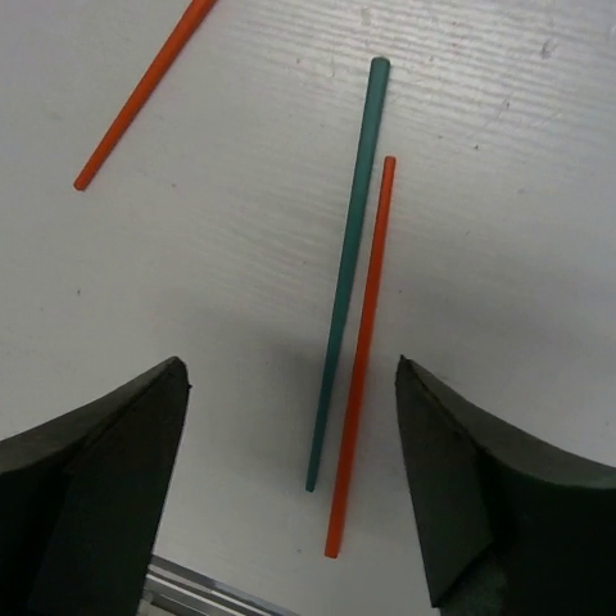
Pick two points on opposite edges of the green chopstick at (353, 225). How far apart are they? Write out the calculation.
Physical size ≈ 18.9 cm
Endpoints: (309, 491), (382, 56)
Apparent size = √((382 - 309)² + (491 - 56)²) = 441 px
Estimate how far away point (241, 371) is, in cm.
23.2
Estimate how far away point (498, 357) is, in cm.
20.6
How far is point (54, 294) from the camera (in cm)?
24.0
